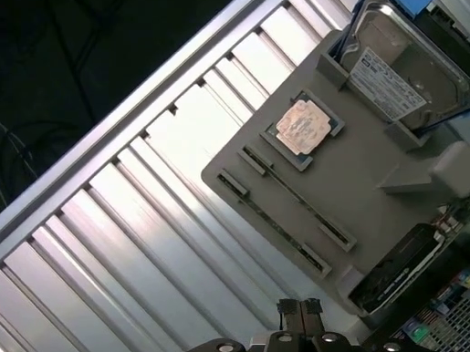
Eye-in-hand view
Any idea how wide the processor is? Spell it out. five centimetres
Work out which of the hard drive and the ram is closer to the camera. the hard drive
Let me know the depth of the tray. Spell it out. thirty-six centimetres
